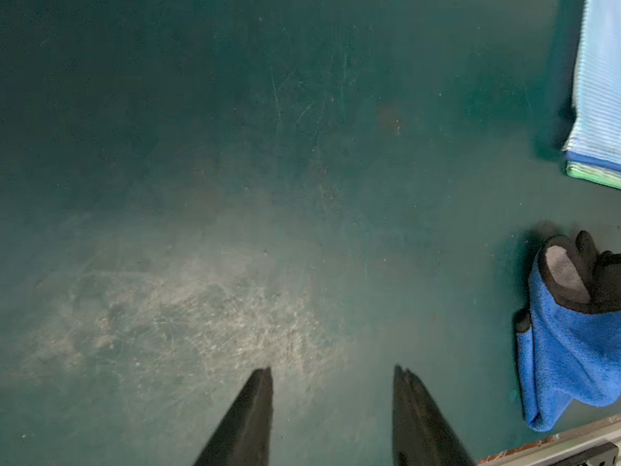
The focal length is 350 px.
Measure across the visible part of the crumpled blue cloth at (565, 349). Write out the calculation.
True size ≈ 17.7 cm
Endpoints: (528, 425), (613, 253)
Apparent size = sqrt((613 - 528)^2 + (425 - 253)^2) = 192 px
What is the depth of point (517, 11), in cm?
26.9
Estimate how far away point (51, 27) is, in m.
0.140
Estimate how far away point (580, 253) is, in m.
0.332
